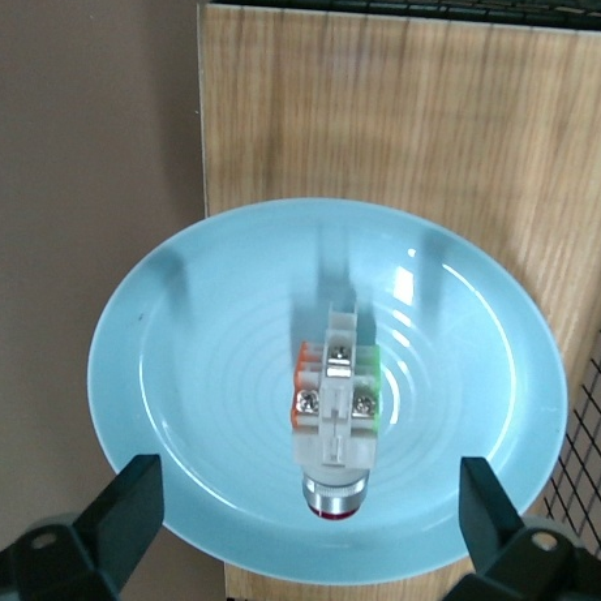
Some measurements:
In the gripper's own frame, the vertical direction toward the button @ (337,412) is up.
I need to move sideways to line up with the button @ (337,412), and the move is 0.3in right.
